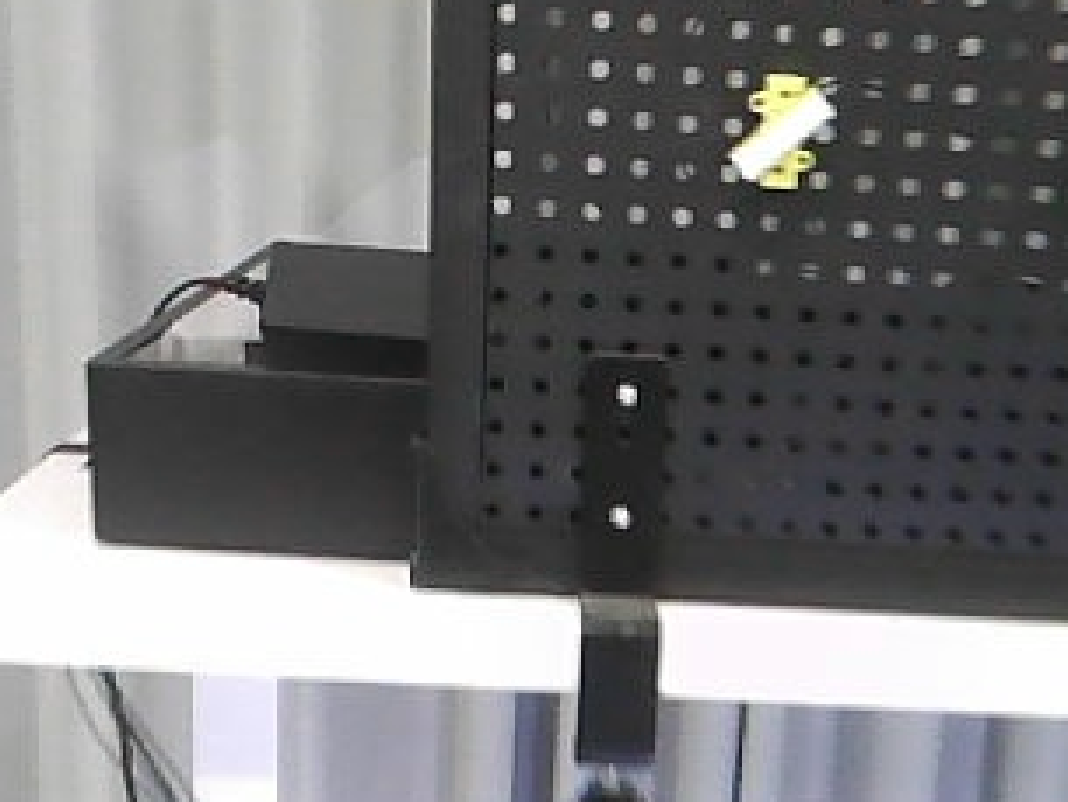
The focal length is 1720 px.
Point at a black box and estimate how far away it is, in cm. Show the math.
Position in the image: (236, 443)
Edges: (88, 392), (423, 405)
Size in pixels = sqrt((423 - 88)**2 + (405 - 392)**2) = 335 px
Real size ~ 12.6 cm
Distance from the camera = focal length * real size / size in pixels = 1720 * 12.6 / 335 = 64.7 cm
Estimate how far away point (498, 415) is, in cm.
62.9
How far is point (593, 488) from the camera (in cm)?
63.3
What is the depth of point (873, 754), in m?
1.409
